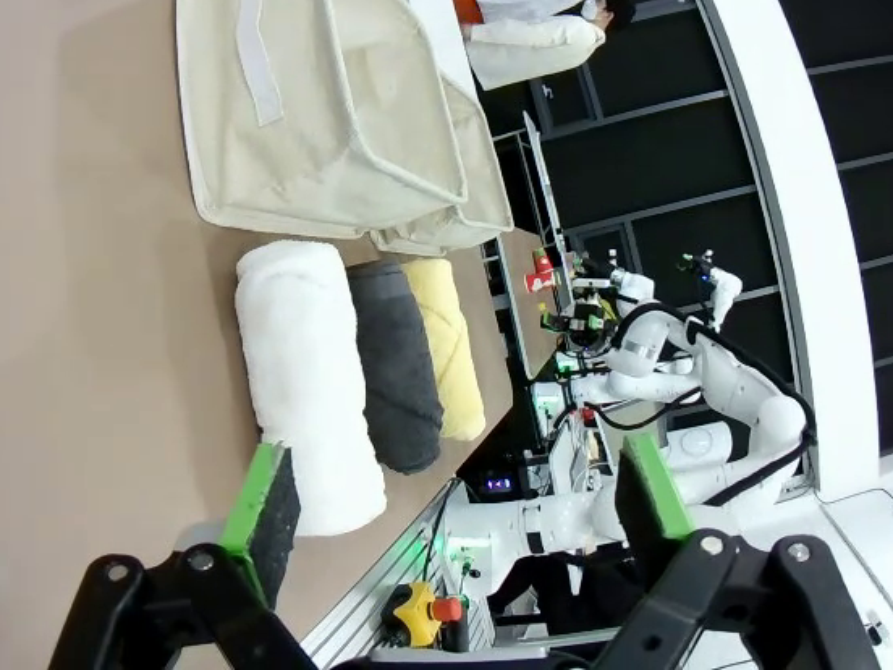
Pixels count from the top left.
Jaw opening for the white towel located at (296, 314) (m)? approx. 0.082 m
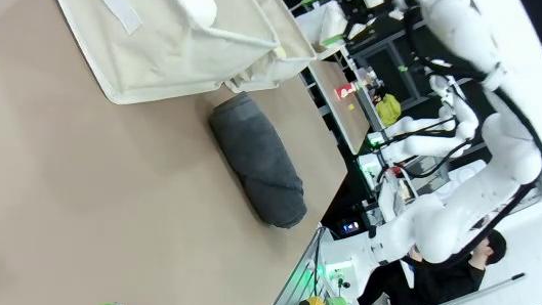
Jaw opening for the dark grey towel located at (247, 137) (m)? approx. 0.079 m
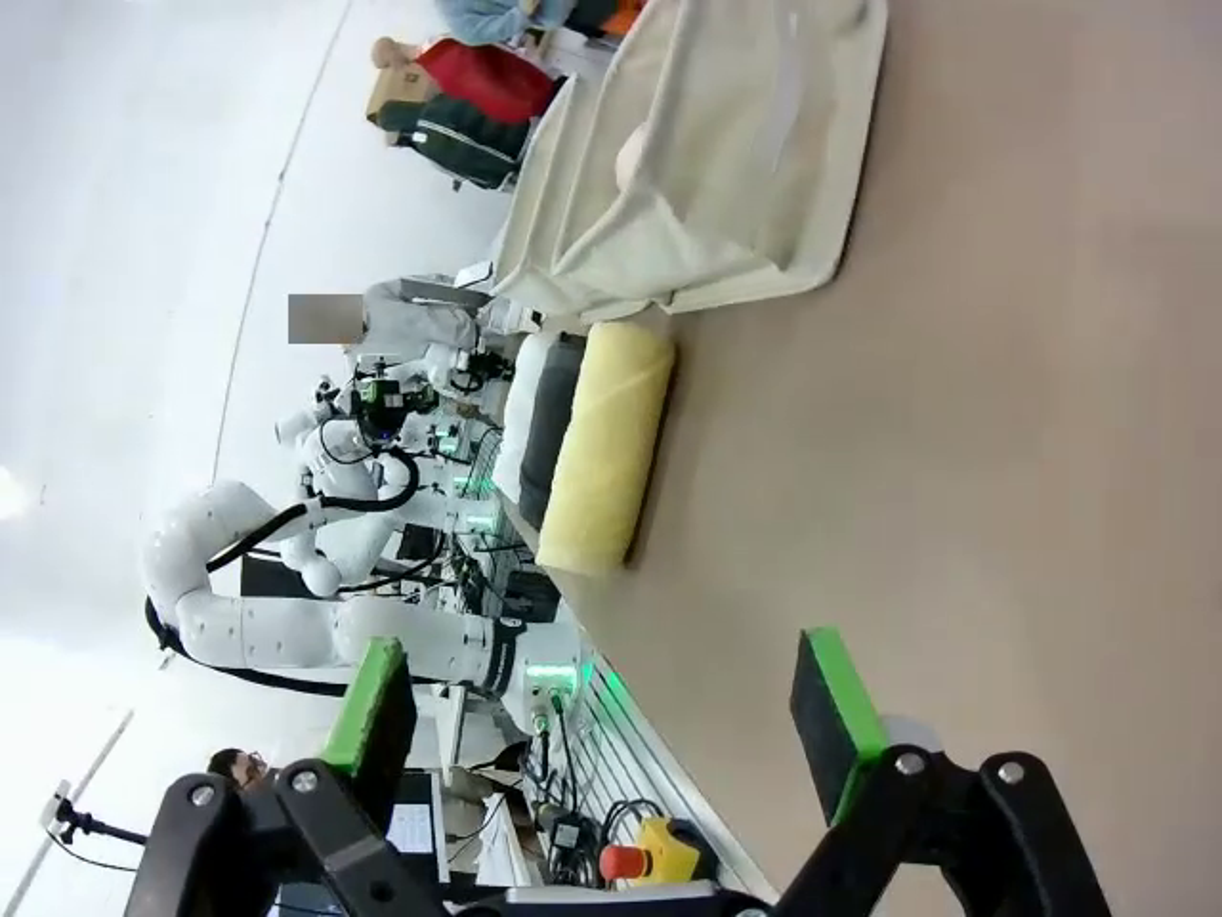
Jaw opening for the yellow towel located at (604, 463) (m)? approx. 0.073 m
